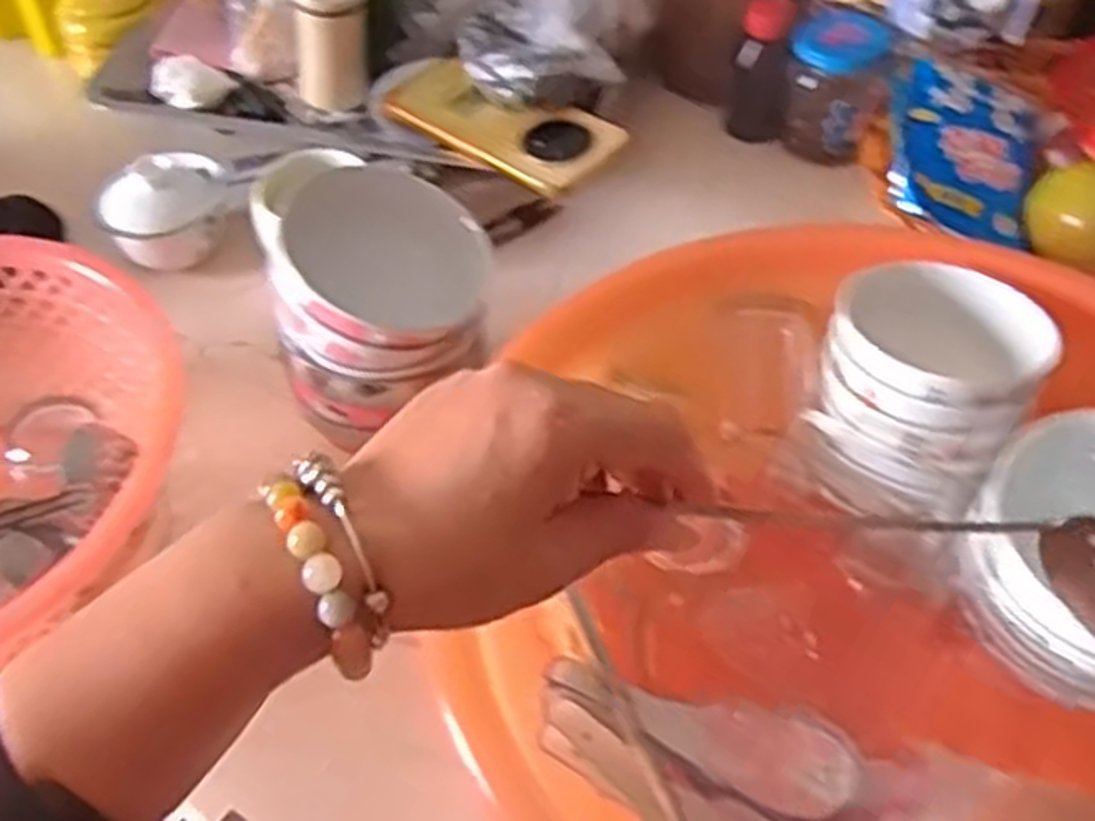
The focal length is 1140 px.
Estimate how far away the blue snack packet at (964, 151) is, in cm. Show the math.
Opposite edges: (964, 64), (964, 237)
Real span ~ 10.5 cm
Span in the image = 237 - 64 = 173 px
Depth = focal length * real span / span in the image = 1140 * 10.5 / 173 = 69.2 cm
